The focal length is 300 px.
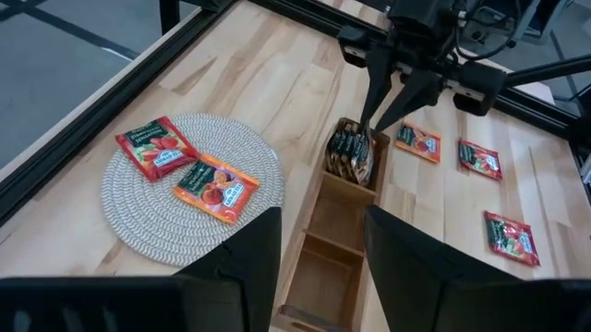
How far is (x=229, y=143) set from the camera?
1.252 ft

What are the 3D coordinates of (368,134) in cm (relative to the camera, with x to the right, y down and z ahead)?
(8.8, -4.3, 36.8)

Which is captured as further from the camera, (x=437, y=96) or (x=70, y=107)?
(x=70, y=107)

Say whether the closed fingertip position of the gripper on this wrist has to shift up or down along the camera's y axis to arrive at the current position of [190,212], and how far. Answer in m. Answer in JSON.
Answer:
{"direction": "down", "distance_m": 0.027}

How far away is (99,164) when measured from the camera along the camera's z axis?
1.083 feet

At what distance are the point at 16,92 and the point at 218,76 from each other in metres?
1.414

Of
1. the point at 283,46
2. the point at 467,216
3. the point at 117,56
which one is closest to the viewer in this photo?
the point at 467,216

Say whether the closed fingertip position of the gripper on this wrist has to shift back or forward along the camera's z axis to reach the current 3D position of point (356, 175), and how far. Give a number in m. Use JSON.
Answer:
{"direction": "forward", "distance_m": 0.236}

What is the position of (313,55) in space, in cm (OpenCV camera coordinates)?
(2.9, -20.8, 54.8)

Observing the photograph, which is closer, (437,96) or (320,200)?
(437,96)

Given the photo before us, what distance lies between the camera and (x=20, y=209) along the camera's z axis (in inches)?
11.25

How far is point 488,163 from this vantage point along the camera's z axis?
0.496 m

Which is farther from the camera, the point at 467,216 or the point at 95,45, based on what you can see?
the point at 95,45

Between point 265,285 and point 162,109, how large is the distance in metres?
0.378

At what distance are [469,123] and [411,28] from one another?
0.321 metres

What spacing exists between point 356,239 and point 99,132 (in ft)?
1.082

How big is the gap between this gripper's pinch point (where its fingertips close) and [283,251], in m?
0.232

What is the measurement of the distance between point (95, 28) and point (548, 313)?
2.132m

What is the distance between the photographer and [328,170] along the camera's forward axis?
1.148 ft

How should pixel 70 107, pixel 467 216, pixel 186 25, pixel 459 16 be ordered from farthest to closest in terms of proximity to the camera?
pixel 70 107, pixel 186 25, pixel 467 216, pixel 459 16

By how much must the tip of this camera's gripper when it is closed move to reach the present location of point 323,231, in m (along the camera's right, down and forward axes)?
(0.020, 0.054, 0.239)

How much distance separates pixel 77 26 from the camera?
5.287ft

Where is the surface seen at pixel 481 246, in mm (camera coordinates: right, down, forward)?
(249, 105, 401)

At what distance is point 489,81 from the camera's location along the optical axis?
28.5 centimetres

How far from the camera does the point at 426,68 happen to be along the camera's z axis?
0.318m

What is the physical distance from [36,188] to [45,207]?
0.90 inches

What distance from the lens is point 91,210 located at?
0.301 m
